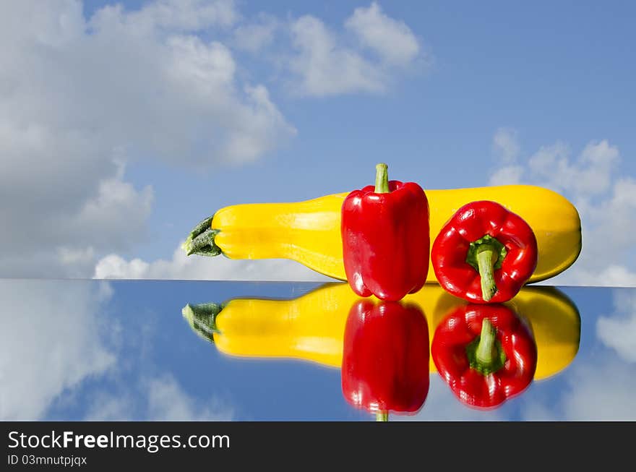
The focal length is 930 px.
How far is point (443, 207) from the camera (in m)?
0.947
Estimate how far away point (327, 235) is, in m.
0.976
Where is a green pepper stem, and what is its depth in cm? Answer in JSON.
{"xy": [487, 269], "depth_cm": 80.8}
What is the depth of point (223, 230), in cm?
102.8
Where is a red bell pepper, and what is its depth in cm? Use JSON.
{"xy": [386, 238], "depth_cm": 83.5}
